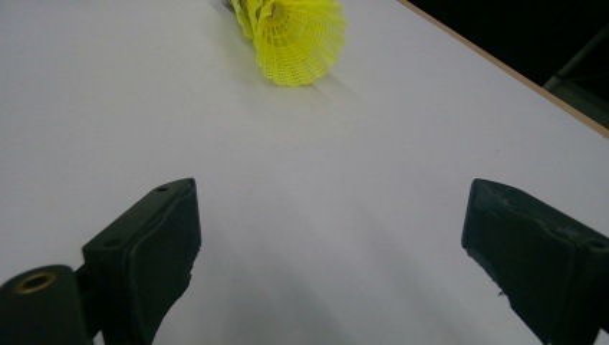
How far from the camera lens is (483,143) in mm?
247

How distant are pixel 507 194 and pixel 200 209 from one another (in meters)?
0.118

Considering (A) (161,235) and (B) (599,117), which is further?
(B) (599,117)

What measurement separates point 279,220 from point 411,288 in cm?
6.9

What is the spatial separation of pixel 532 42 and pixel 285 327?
1680mm

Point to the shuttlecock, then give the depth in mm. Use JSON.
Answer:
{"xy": [293, 32], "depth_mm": 233}

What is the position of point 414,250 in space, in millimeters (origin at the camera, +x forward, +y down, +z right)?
(160, 40, 57)

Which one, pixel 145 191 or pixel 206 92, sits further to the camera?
pixel 206 92

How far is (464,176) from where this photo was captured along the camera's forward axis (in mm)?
212

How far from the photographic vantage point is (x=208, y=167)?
15.8cm

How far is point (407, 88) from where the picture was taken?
0.888 ft

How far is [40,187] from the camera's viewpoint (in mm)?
128

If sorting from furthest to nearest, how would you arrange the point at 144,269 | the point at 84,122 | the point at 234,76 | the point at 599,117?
the point at 599,117 > the point at 234,76 > the point at 84,122 > the point at 144,269

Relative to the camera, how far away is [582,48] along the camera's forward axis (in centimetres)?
122.8

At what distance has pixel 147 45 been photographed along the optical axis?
209 mm

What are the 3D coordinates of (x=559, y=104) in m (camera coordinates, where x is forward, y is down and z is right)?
(0.402, -0.088, 0.332)

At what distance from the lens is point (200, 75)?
8.04 inches

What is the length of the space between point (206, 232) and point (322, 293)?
0.057 m
